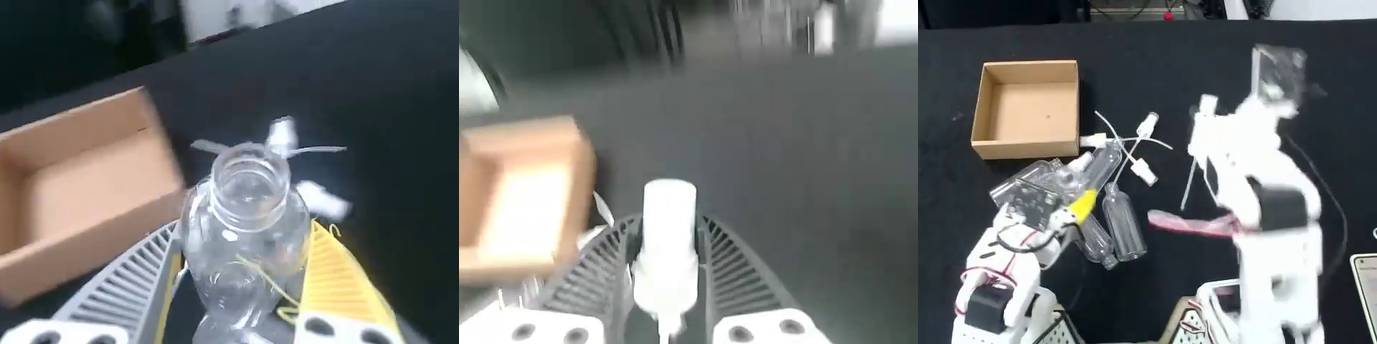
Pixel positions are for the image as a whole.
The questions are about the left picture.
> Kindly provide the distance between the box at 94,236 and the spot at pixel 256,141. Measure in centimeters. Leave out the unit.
19.4
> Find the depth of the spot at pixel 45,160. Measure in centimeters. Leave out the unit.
35.2
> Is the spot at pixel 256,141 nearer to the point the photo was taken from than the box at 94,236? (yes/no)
No
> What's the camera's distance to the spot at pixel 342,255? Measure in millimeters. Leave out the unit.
102
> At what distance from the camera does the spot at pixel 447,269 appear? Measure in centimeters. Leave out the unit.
24.3
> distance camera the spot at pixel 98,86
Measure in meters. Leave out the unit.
0.486
